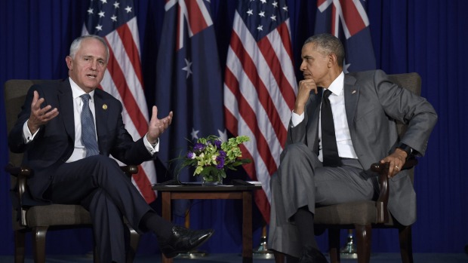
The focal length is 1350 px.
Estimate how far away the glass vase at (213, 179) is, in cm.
814.8
